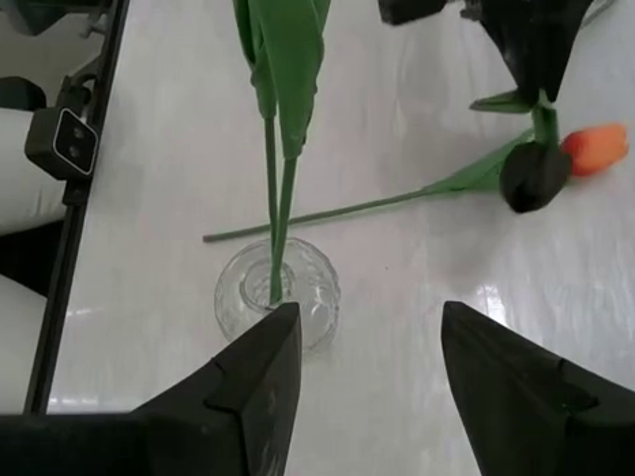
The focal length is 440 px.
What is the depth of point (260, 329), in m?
0.088
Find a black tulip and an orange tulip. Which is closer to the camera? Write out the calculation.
Black tulip: pixel (534, 172), depth ≈ 26.0 cm
Orange tulip: pixel (594, 145), depth ≈ 31.4 cm
Comparison: 26.0 < 31.4
Closer: black tulip
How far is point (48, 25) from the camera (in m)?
1.010
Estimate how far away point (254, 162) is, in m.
0.370
